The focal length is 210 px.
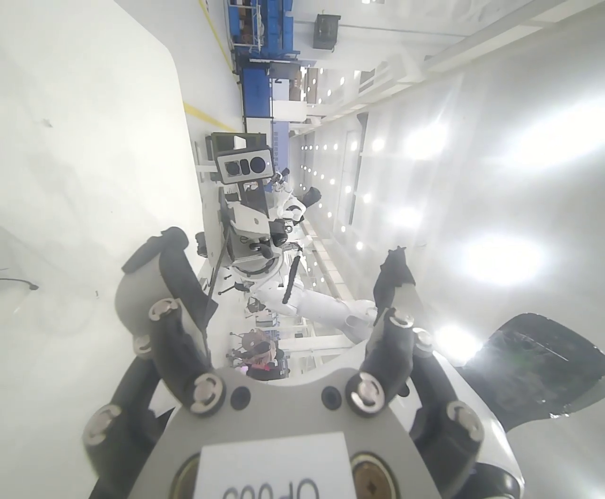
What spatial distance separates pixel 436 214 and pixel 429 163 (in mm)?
1084

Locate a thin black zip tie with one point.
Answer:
(291,280)

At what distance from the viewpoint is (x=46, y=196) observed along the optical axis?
228 millimetres

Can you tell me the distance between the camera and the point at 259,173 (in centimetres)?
25.0

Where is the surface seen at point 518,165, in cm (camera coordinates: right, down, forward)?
(350.0, -127.7, 324.2)

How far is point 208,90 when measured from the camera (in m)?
3.011

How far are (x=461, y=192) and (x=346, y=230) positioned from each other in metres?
3.131

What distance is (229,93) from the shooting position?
4.238m

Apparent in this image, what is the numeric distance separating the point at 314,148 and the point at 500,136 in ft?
13.949

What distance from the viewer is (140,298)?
0.084m

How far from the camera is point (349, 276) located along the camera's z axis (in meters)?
6.506

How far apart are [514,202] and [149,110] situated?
15.623 ft

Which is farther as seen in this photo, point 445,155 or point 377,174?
point 377,174

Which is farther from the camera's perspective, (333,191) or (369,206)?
(333,191)

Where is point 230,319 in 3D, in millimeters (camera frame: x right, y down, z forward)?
(-1218, 1450, 4258)

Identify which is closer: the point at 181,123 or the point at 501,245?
the point at 181,123

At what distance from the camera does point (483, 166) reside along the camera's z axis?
3.594 metres

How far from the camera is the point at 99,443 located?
59 millimetres
